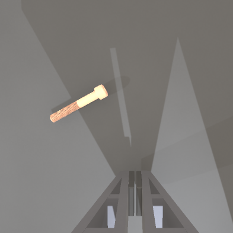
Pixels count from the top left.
The distance between the lens and the bolt at pixel (80, 103) is 4.4 inches.
The camera sees pixel (159, 166) at a depth of 4.6 inches.
The z-distance from the camera to pixel (43, 112) is 4.7 inches.
The real-world distance between pixel (87, 2) and the bolt at pixel (80, 103) is approximately 1.8 inches.
The scene depth at pixel (16, 32) is 4.5 inches.
Seen from the camera, pixel (87, 2) lies at a depth of 4.3 inches.
Pixel (12, 146) has a depth from the camera of 4.9 inches.
Relative to the camera, pixel (16, 135) sits at a depth of 4.8 inches.
